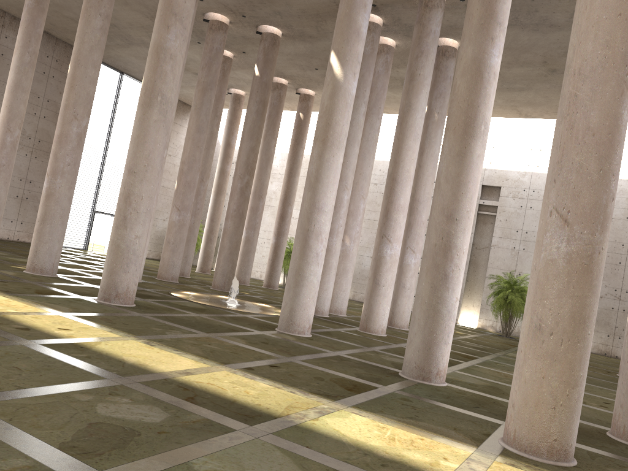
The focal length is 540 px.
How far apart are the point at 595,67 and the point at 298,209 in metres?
27.5

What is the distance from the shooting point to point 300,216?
1296 centimetres

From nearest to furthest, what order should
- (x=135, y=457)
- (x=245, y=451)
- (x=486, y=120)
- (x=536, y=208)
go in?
(x=135, y=457), (x=245, y=451), (x=486, y=120), (x=536, y=208)

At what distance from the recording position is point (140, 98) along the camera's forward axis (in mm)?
12327

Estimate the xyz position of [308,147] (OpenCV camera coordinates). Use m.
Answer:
(-0.32, -5.48, 33.87)

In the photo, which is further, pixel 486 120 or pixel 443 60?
pixel 443 60

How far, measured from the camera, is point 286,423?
19.0 feet

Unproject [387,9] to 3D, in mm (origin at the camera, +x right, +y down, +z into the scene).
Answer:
(2471, -7555, 18182)

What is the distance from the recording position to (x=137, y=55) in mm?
27957

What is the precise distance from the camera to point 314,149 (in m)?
13.0

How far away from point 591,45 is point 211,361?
6591mm

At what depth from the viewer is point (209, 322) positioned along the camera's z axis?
473 inches

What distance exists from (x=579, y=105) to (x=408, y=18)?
13.3 meters

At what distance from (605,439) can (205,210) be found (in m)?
31.9

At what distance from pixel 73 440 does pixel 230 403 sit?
209 centimetres

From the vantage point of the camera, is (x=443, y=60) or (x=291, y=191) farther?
(x=291, y=191)

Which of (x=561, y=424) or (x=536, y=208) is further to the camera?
(x=536, y=208)

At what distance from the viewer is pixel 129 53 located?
27.9 metres

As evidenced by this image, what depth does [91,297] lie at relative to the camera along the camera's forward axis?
1243 cm

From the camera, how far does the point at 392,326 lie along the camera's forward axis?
753 inches

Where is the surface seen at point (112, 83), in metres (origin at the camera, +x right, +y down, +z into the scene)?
(-11.54, -8.70, 31.16)

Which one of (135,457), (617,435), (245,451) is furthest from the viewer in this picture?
(617,435)

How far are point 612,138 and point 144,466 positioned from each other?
6.02 meters
